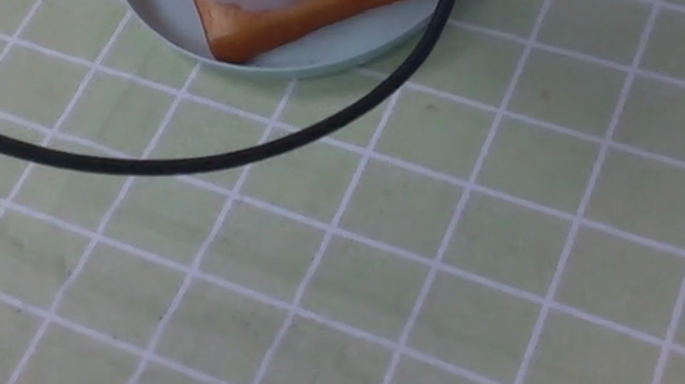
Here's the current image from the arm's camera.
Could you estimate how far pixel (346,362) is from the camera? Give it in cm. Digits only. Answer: 47.3
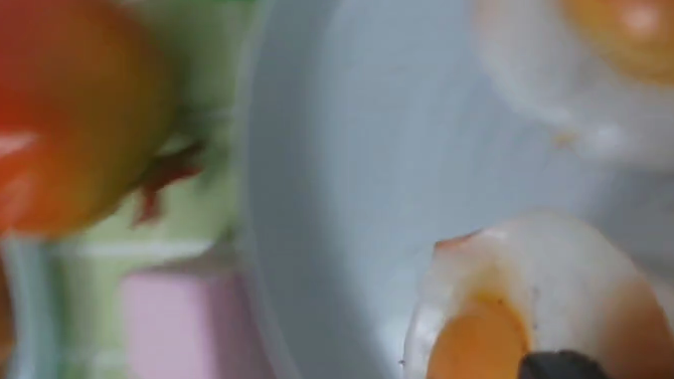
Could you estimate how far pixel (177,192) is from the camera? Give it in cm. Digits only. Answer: 27.7
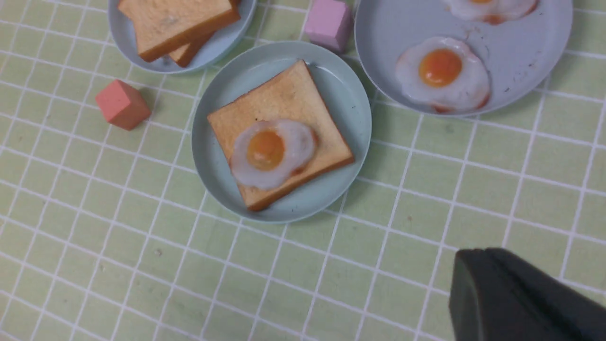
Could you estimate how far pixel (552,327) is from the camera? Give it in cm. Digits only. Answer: 8.2
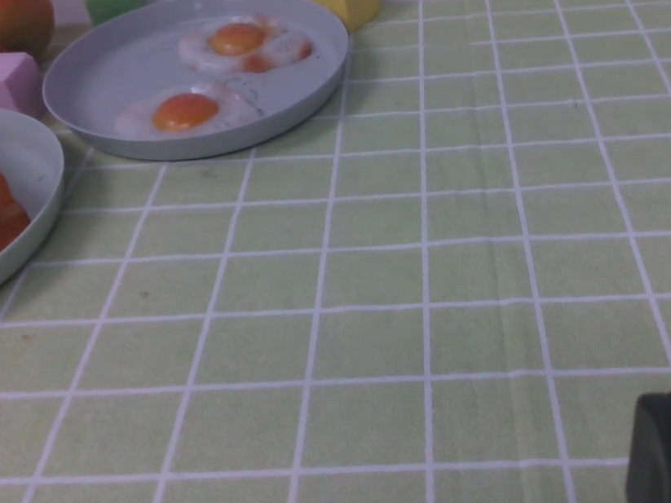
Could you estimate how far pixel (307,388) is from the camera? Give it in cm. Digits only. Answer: 29.4
